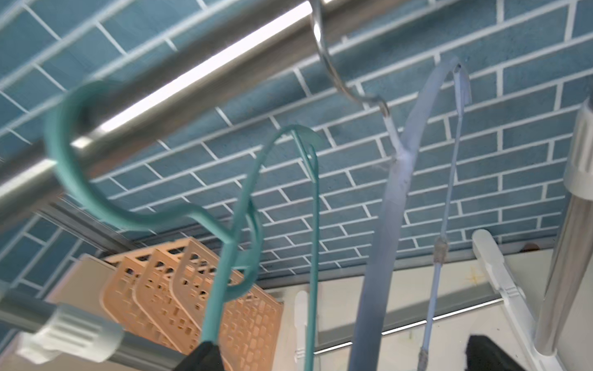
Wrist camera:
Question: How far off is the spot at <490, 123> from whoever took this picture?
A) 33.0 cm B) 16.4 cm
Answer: A) 33.0 cm

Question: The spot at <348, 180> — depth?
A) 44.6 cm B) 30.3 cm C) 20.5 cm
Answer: A) 44.6 cm

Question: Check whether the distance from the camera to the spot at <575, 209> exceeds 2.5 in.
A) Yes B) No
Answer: A) Yes

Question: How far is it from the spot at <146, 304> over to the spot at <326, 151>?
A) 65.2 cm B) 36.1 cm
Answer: B) 36.1 cm

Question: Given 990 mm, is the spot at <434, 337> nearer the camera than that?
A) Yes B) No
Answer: A) Yes

